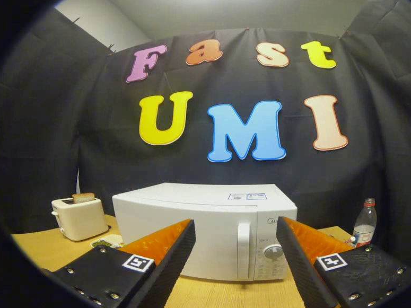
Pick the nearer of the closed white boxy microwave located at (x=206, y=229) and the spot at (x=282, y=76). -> I'd say the closed white boxy microwave located at (x=206, y=229).
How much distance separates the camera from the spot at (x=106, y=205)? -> Maybe 33.4 inches.
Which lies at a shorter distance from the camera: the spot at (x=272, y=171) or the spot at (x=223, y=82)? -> It's the spot at (x=272, y=171).
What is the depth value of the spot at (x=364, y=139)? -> 20.2 inches from the camera.
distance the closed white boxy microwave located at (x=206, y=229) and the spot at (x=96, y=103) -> Approximately 44.8 inches.
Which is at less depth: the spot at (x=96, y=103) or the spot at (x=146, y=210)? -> Pretty sure it's the spot at (x=146, y=210).
